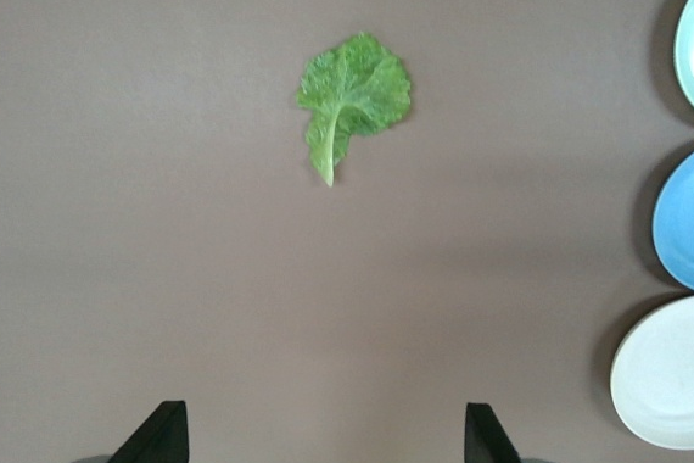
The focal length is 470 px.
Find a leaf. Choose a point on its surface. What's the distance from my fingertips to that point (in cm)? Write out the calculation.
Where the fingertips would meet: at (326, 430), depth ≈ 16.4 cm
Leaf: at (356, 87), depth ≈ 54.1 cm
Forward = object depth - fingertip depth = 54.1 - 16.4 = 37.7 cm
Right of the fingertips ≈ 1.1 cm
Down from the fingertips ≈ -25.1 cm
Distance = √(forward² + right² + down²) = √(37.7² + 1.1² + (-25.1)²) = 45.3 cm
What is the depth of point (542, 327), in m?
0.63
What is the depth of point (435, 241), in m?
0.60
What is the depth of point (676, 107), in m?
0.55
